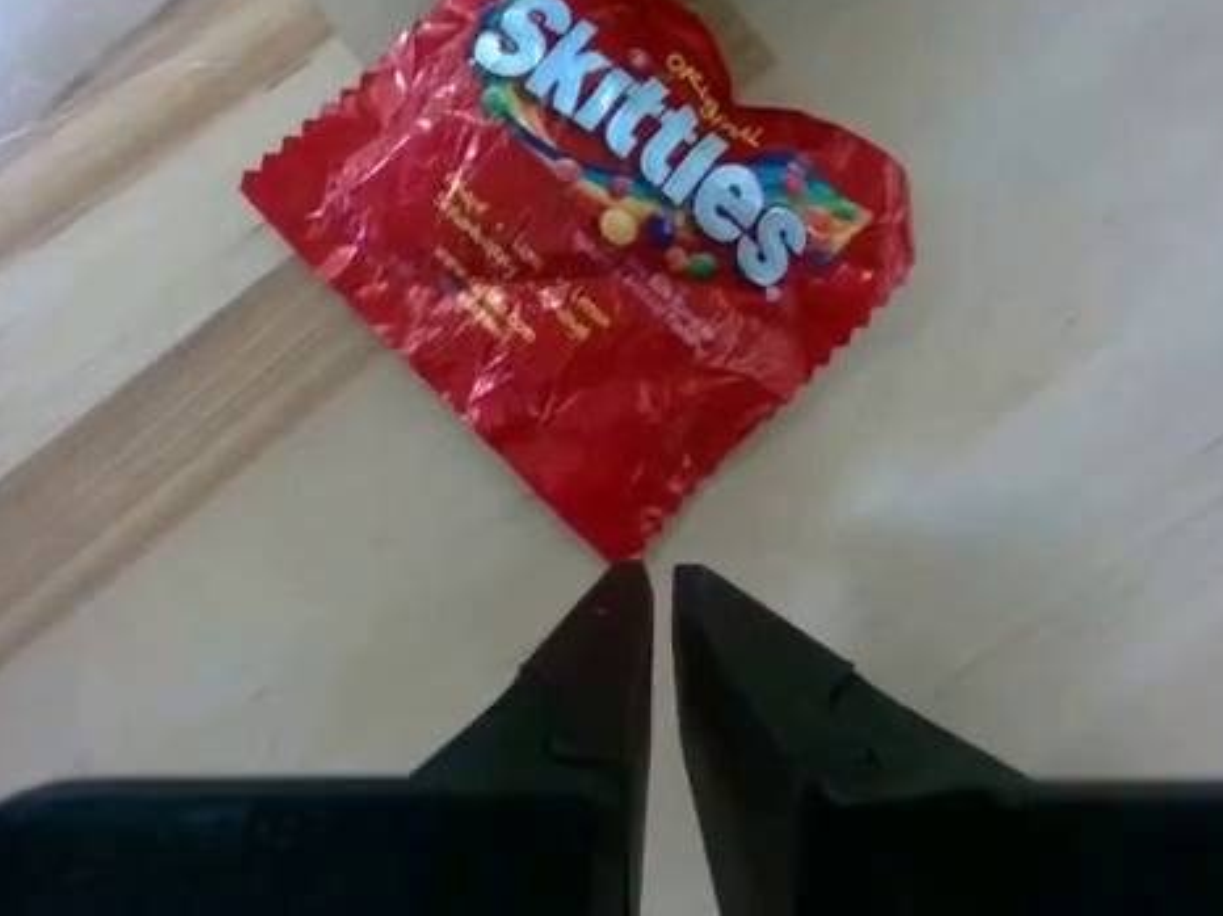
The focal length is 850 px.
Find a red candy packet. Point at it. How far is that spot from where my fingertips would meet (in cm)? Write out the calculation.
Where the fingertips would meet: at (663, 600), depth ≈ 11.0 cm
Red candy packet: at (615, 245), depth ≈ 12.4 cm
Forward = object depth - fingertip depth = 12.4 - 11.0 = 1.4 cm
Right of the fingertips ≈ -0.6 cm
Down from the fingertips ≈ -4.9 cm
Straight-line distance = √(forward² + right² + down²) = √(1.4² + (-0.6)² + (-4.9)²) = 5.1 cm
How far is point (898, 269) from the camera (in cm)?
12.7
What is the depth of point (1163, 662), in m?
0.13
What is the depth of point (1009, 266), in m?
0.13
